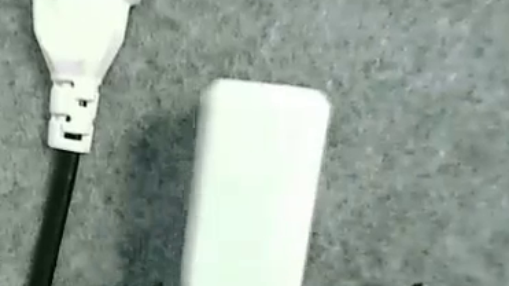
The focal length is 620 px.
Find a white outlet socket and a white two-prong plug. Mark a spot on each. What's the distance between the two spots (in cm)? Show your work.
White outlet socket: pixel (253, 217), depth ≈ 10.9 cm
White two-prong plug: pixel (80, 15), depth ≈ 13.5 cm
Offset in the image plane ≈ 5.6 cm
Depth offset = 13.5 - 10.9 = 2.6 cm
Straight-line distance = √(offset in the image plane² + depth offset²) = √(5.6² + 2.6²) = 6.2 cm
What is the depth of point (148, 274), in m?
0.139
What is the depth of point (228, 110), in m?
0.109
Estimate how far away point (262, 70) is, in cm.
13.6
